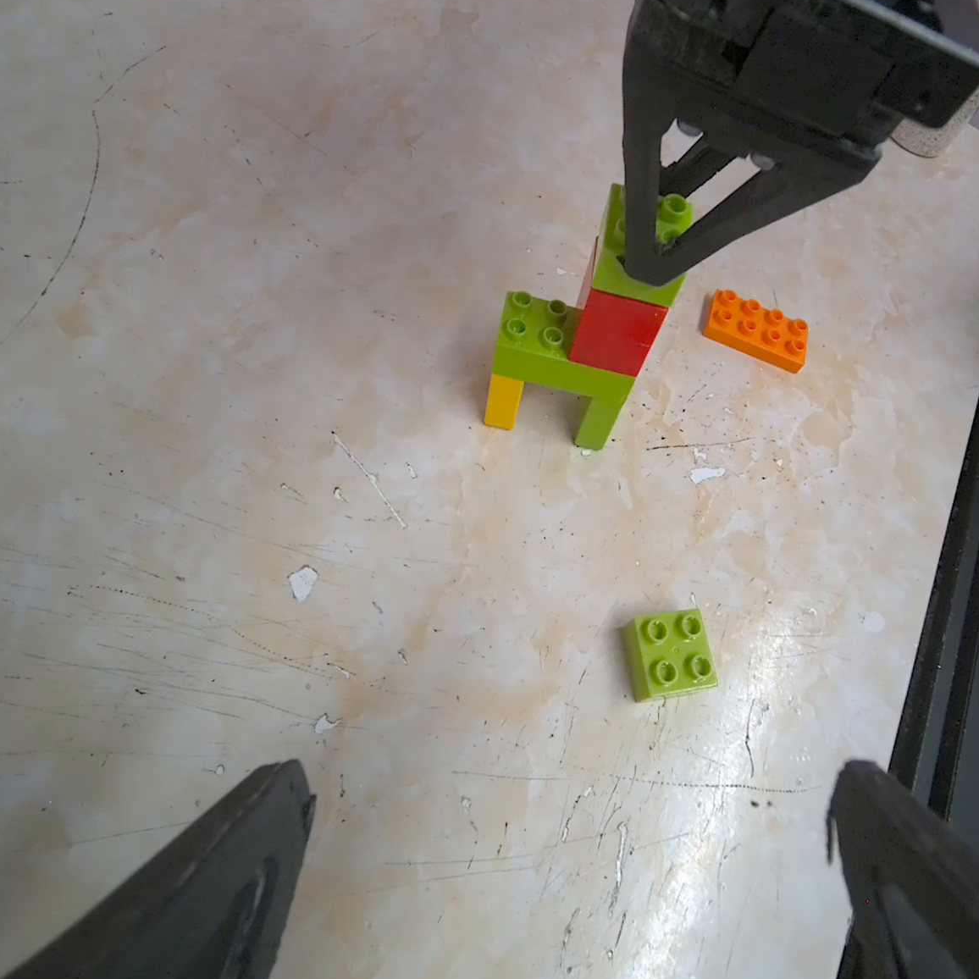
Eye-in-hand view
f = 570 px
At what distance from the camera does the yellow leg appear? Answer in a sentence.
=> The z-distance from the camera to the yellow leg is 276 mm.
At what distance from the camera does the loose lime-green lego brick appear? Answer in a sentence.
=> The z-distance from the camera to the loose lime-green lego brick is 241 mm.
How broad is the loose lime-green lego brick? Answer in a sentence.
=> From the image, the width of the loose lime-green lego brick is estimated at 36 mm.
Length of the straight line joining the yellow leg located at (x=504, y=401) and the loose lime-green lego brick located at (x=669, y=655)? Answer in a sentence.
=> The loose lime-green lego brick lies at a distance from the yellow leg of about 133 mm.
